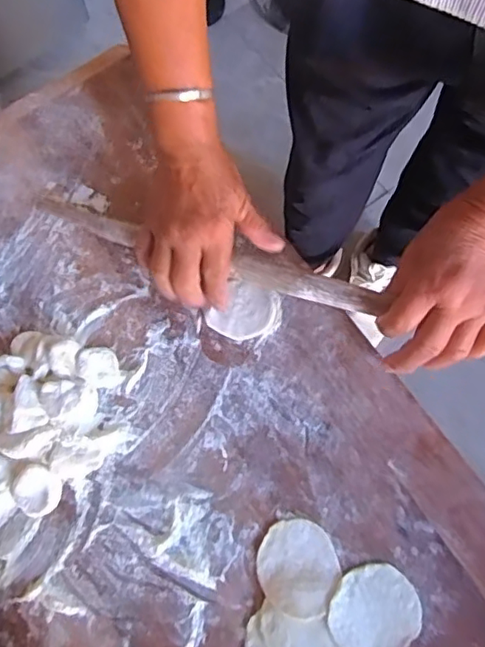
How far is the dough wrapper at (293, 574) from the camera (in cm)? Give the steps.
Edges: (299, 518), (299, 619)
Actual span ≈ 7.6 cm
Span in the image = 619 − 518 = 101 px
Focal length ≈ 580 px
Distance from the camera = focal length × actual span ÷ span in the image = 580 × 7.6 ÷ 101 = 43.6 cm
